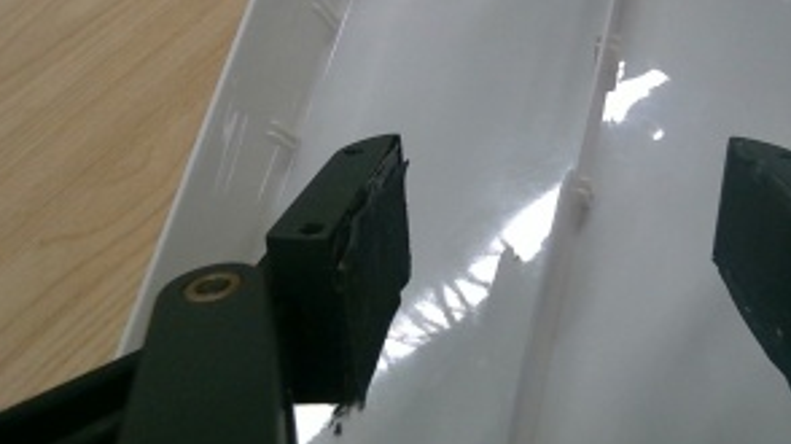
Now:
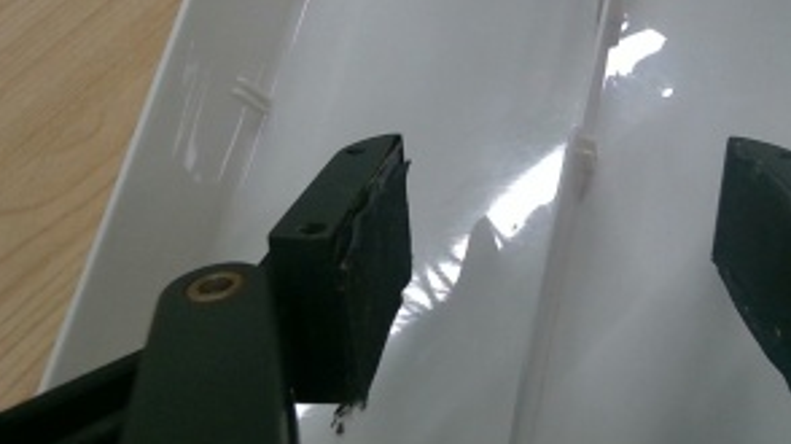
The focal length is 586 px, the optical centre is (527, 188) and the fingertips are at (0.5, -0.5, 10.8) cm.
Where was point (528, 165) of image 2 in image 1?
[530, 201]
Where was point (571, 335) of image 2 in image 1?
[568, 353]
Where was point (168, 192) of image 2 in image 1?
[211, 223]
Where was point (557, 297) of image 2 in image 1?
[556, 319]
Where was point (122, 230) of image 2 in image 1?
[172, 257]
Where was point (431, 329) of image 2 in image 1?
[437, 343]
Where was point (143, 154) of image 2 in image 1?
[193, 187]
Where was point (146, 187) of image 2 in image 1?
[193, 217]
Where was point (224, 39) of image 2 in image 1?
[261, 86]
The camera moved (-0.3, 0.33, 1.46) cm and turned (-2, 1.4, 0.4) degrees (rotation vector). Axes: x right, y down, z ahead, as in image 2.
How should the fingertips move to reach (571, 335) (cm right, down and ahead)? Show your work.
Same point in image 1: (568, 353)
Lens distortion: small
Without the rotation = (568, 353) rotated by (2, -1.4, -0.4) degrees = (554, 331)
Shift in x = 554 - 571 = -17 px
Pixels from centre = 554 - 527 = 27 px
Depth = (focal length * move right - pixels from centre * move ahead) / shift = (586 * (-0.3) - 27 * 1.46) / (-17) = (-175.8 - 39.42) / (-17) = -215.22 / (-17) = 12.7 cm
Right of the camera = (x - centre x) * depth / focal length = (571 - 527) * 12.7 / 586 = 1.0 cm
Down from the camera = (y - centre y) * depth / focal length = (335 - 188) * 12.7 / 586 = 3.2 cm
From the fingertips = (right, down, depth) - fingertips = (1.0, 3.2, 12.7) - (0.5, -0.5, 10.8) = (0.5, 3.7, 1.9) cm
Between the fingers? no
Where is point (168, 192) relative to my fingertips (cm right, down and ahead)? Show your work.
Same point in image 1: (211, 223)
Lens distortion: small
Without the rotation = (211, 223) rotated by (2, -1.4, -0.4) degrees = (193, 205)
Shift in x = 193 - 168 = 25 px
Pixels from centre = 193 - 527 = -334 px
Depth = (focal length * move right - pixels from centre * move ahead) / shift = (586 * (-0.3) - (-334) * 1.46) / 25 = (-175.8 - (-487.64)) / 25 = 311.84 / 25 = 12.5 cm
Right of the camera = (x - centre x) * depth / focal length = (168 - 527) * 12.5 / 586 = -7.7 cm
Down from the camera = (y - centre y) * depth / focal length = (192 - 188) * 12.5 / 586 = 0.1 cm
From the fingertips = (right, down, depth) - fingertips = (-7.7, 0.1, 12.5) - (0.5, -0.5, 10.8) = (-8.2, 0.6, 1.7) cm
Between the fingers? no
